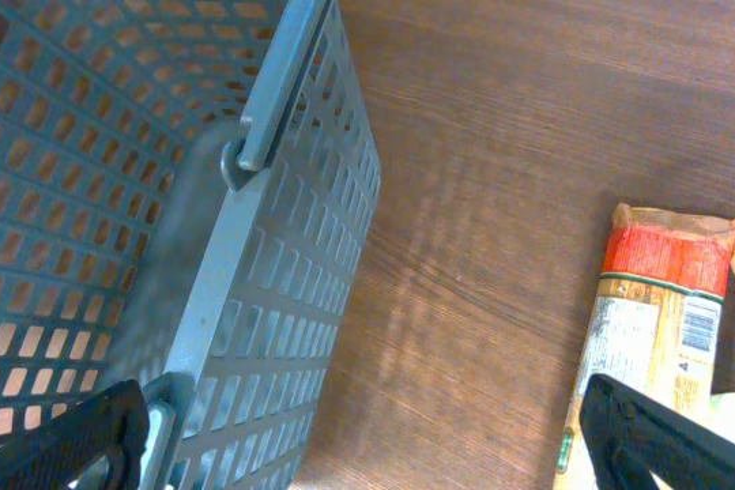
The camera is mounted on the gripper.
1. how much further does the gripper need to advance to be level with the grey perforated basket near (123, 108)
The approach-axis offset between the TCP and the grey perforated basket near (123, 108) is 35.1 centimeters.
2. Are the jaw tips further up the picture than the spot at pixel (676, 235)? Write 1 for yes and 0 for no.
0.
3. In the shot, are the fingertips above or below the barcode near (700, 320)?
In the shot, the fingertips are below the barcode near (700, 320).
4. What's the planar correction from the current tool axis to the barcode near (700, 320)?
In the gripper's own frame, pointing the fingers straight at the barcode near (700, 320) calls for a shift of 25.0 centimeters right and 12.2 centimeters down.
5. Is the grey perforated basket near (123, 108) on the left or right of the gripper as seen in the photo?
Horizontally, the grey perforated basket near (123, 108) is offset from the gripper to the left.
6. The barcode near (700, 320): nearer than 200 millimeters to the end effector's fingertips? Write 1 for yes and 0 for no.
0
